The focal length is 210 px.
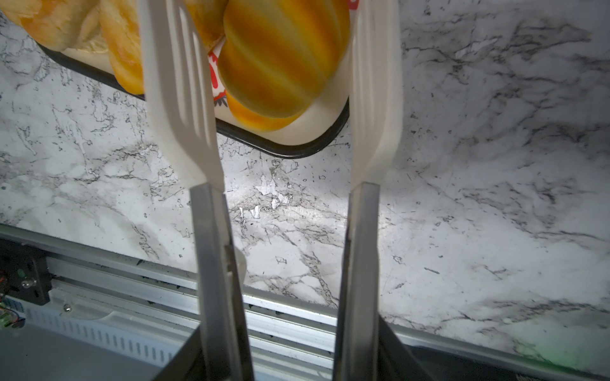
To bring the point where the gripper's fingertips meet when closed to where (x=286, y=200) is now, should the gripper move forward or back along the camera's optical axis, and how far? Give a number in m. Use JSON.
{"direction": "forward", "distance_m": 0.086}

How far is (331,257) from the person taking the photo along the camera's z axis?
184 millimetres

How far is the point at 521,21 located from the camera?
12.6cm

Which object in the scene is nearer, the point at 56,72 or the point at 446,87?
the point at 446,87

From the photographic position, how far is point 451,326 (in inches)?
7.06

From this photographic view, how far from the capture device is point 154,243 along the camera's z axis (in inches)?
8.58

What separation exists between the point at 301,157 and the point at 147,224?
17.4cm

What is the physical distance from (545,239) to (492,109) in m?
0.096

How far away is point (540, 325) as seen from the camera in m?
0.165

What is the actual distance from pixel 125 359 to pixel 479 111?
436 mm

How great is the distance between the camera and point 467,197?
0.154 metres

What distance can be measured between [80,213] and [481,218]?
1.225 ft

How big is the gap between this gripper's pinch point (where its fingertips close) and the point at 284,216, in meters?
0.095

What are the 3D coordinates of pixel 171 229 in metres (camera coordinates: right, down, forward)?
(-0.123, 0.041, 0.210)

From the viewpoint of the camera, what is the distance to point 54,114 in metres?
0.204

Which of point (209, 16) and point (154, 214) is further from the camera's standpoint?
point (154, 214)

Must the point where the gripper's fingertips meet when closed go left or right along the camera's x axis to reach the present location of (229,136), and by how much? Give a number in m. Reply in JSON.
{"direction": "left", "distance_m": 0.056}

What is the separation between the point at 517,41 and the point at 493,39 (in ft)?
0.043

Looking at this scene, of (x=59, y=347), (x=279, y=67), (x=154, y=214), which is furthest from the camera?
(x=59, y=347)

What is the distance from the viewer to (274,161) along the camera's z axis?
0.573 ft

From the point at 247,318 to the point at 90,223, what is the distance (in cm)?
19.3

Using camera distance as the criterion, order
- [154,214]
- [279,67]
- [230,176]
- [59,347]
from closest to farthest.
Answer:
[279,67]
[230,176]
[154,214]
[59,347]

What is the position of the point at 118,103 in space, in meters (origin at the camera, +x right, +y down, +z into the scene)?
(-0.158, -0.067, 0.189)

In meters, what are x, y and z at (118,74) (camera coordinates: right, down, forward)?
(-0.118, -0.068, 0.141)

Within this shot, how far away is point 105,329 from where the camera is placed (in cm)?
25.9

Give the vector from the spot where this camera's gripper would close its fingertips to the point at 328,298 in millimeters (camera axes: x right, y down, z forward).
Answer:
(23, 45, 100)

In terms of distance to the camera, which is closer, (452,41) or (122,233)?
(452,41)
